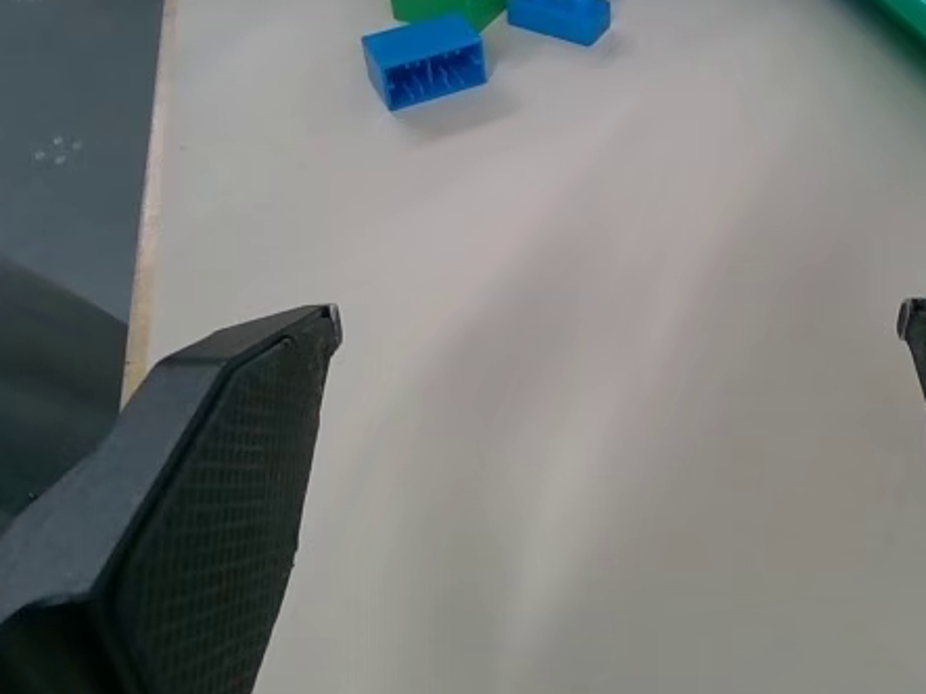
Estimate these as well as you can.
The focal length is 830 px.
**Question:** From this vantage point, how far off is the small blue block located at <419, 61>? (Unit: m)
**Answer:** around 0.230 m

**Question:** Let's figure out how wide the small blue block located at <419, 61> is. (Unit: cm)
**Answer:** around 2.2 cm

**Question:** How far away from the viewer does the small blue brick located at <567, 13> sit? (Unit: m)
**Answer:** around 0.257 m

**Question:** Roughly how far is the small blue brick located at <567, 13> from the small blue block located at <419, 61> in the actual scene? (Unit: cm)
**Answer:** around 5.3 cm

